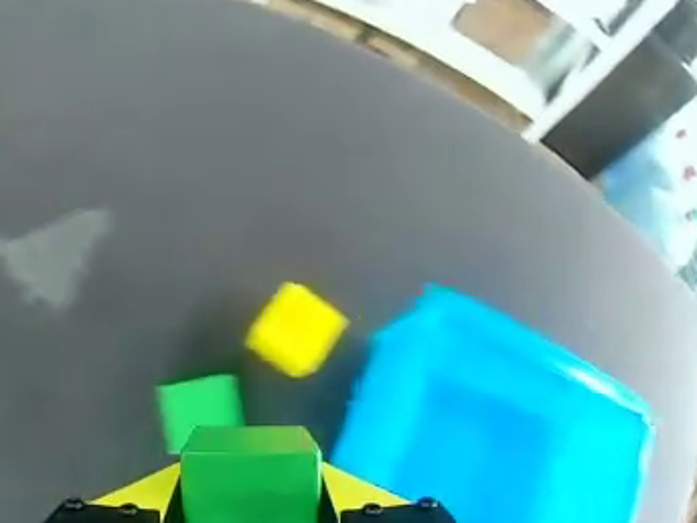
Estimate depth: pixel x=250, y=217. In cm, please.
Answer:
22.6 centimetres
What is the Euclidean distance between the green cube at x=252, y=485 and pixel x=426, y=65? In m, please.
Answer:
1.555 metres
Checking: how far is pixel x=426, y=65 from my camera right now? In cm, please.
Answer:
140.9 centimetres
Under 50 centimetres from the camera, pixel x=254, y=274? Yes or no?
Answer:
yes
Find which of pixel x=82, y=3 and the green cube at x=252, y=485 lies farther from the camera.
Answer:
pixel x=82, y=3
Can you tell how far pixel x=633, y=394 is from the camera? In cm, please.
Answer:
18.4 centimetres
